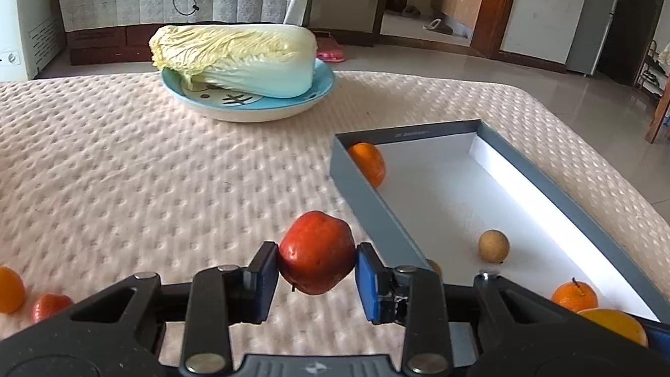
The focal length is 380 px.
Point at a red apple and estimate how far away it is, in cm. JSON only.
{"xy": [317, 252], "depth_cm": 13.5}
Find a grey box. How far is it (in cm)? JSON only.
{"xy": [371, 208], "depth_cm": 25.8}
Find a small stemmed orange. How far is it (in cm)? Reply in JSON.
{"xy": [573, 295], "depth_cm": 19.8}
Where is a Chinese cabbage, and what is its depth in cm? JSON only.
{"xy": [233, 59], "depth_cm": 38.2}
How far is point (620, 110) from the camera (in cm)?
226.4
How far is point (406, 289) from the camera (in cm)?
10.4
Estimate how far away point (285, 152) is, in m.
0.350
